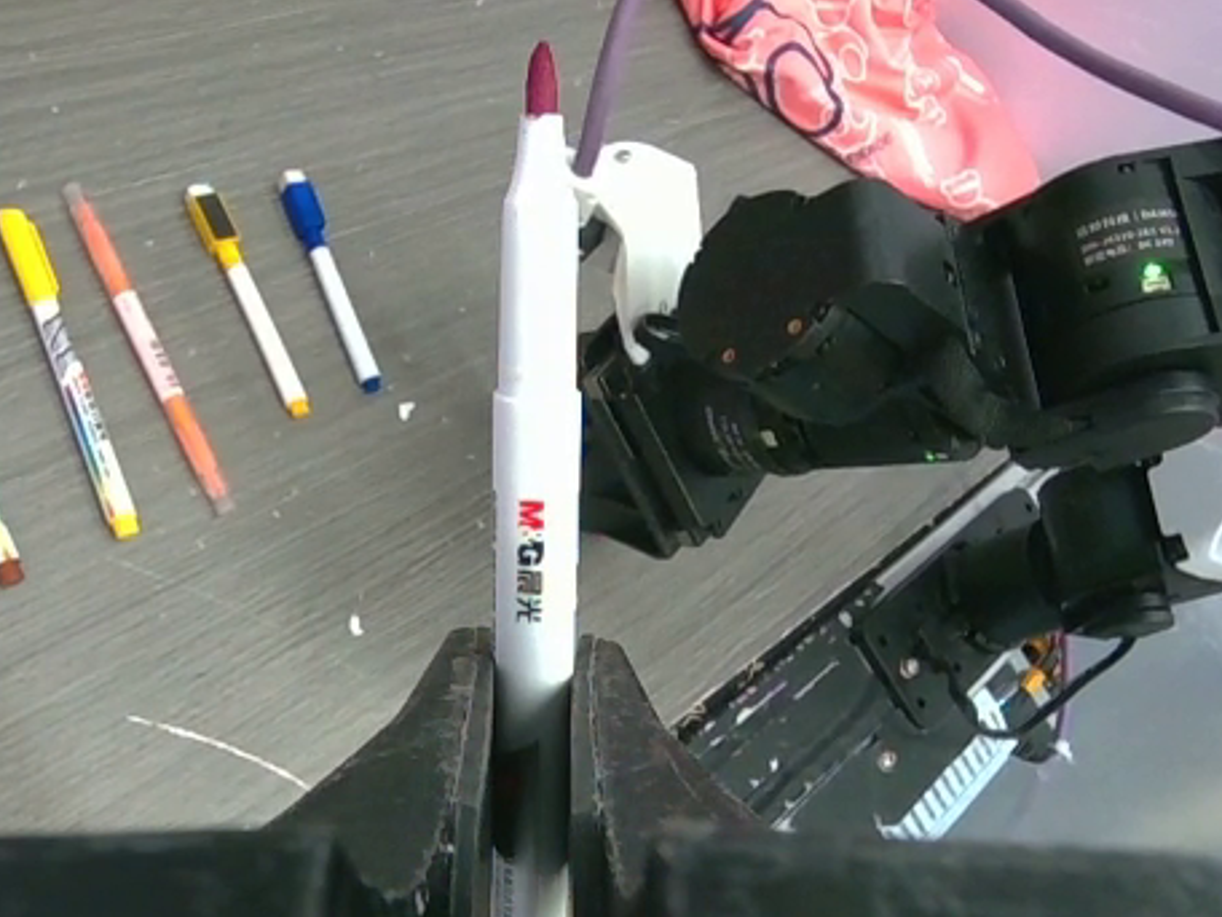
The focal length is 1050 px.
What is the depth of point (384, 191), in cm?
52.0
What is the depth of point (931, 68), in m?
0.73
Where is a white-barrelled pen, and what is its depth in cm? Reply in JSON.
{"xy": [534, 395], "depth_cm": 11.4}
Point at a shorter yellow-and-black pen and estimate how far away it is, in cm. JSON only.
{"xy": [245, 296], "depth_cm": 45.7}
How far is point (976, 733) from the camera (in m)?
0.60
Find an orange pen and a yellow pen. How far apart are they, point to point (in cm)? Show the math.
Orange pen: at (143, 344), depth ≈ 42.9 cm
Yellow pen: at (65, 371), depth ≈ 40.9 cm
Difference in the image plane ≈ 2.7 cm
Depth difference = 42.9 − 40.9 = 2.0 cm
Distance = √(difference in the image plane² + depth difference²) = √(2.7² + 2.0²) = 3.4 cm
